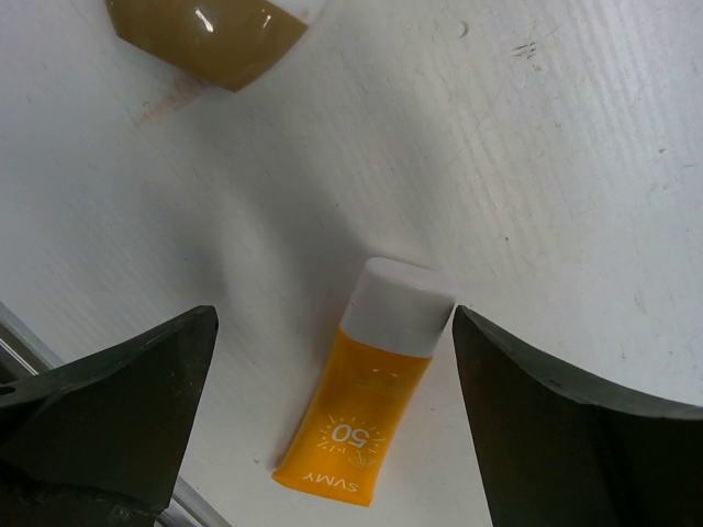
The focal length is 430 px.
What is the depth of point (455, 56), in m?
0.127
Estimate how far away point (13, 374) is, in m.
0.175
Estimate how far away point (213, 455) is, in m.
0.192
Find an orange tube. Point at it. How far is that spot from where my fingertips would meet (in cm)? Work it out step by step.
Where the fingertips would meet: pixel (333, 317), depth ≈ 14.9 cm
Orange tube: pixel (369, 406), depth ≈ 15.6 cm
Forward = object depth − fingertip depth = 15.6 − 14.9 = 0.7 cm
Right of the fingertips ≈ 1.3 cm
Down from the fingertips ≈ 3.3 cm
Straight-line distance = √(forward² + right² + down²) = √(0.7² + 1.3² + 3.3²) = 3.6 cm
